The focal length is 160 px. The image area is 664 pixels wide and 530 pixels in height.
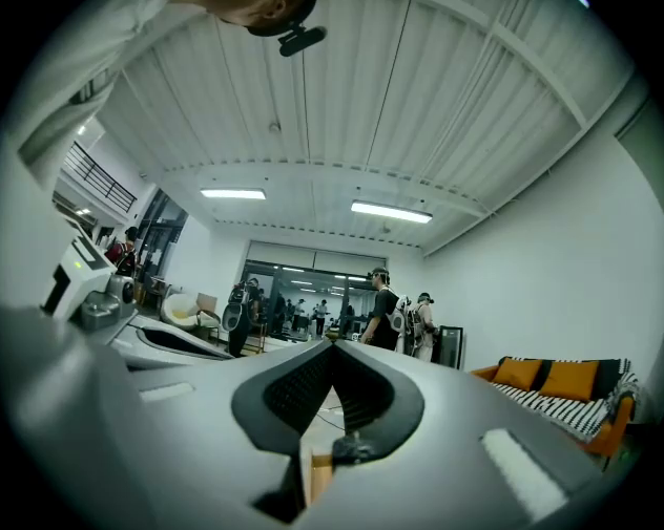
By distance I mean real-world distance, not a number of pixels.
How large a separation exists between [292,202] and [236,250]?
1881 mm

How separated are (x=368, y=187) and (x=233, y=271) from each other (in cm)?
320.2

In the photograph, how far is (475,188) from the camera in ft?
5.106

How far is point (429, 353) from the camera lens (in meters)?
1.973

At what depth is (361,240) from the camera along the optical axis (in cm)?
353.0

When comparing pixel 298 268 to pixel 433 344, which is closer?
pixel 433 344

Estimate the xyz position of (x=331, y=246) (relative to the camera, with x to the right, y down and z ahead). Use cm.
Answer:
(-1.1, -42.0, 349.9)

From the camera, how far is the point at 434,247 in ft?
9.833

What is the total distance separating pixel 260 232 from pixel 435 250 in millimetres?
3914

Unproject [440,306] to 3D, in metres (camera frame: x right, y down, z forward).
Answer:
(2.129, 0.831, 2.706)

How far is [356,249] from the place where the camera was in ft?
11.466

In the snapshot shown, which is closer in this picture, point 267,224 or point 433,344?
point 433,344

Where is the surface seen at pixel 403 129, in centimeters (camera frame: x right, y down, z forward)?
(69.6, -132.1, 118.2)

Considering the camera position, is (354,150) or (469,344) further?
(469,344)

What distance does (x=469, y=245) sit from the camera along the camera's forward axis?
2.161 m

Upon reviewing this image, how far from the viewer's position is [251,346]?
8.745 feet

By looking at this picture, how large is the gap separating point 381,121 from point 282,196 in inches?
72.37

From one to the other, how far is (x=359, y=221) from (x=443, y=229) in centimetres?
162.1

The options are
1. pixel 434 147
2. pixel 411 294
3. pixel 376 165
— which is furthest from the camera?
pixel 411 294

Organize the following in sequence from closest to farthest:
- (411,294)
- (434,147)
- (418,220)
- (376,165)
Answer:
(434,147) → (376,165) → (418,220) → (411,294)

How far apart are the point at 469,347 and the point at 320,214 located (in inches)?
131.87

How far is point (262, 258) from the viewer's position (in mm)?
3525

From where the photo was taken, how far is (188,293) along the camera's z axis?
305.4 centimetres
